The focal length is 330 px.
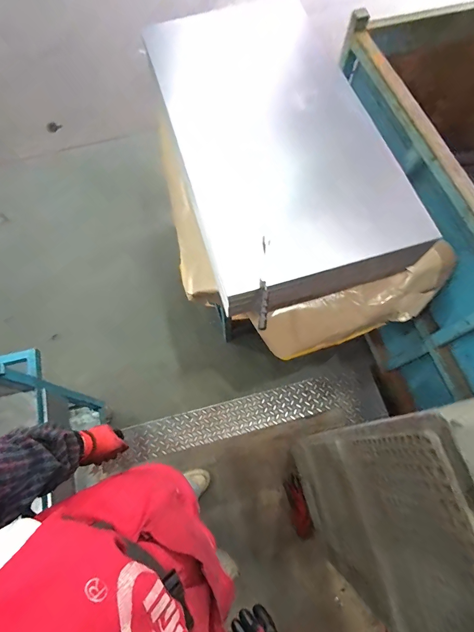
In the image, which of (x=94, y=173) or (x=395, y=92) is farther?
(x=94, y=173)

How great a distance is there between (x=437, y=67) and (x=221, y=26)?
3.256ft

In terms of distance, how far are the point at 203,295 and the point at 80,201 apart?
1.894m

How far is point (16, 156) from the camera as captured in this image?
7.362ft

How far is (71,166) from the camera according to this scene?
237.5 cm

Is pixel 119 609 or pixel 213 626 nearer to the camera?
pixel 119 609

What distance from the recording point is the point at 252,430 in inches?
53.64

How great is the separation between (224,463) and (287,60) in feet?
4.672

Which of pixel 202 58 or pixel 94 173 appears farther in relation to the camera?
pixel 94 173

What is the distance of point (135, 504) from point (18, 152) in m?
2.622

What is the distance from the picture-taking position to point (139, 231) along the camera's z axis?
2.010 metres

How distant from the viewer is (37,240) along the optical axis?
232.9cm

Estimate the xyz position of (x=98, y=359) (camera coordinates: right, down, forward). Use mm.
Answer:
(-815, 263, 1886)

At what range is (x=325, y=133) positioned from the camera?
1.103 metres

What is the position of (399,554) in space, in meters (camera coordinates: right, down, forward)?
(0.267, 0.394, 0.528)

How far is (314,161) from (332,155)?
6.3 centimetres

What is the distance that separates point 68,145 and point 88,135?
0.163 m

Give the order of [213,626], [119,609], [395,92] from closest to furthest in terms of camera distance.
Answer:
[119,609], [213,626], [395,92]

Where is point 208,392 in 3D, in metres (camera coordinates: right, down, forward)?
(-0.155, 0.412, 1.726)

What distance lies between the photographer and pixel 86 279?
2.019 metres

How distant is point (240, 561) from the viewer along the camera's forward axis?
1067 millimetres

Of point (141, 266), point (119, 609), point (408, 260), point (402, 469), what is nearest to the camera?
point (119, 609)

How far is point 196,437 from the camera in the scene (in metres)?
1.365
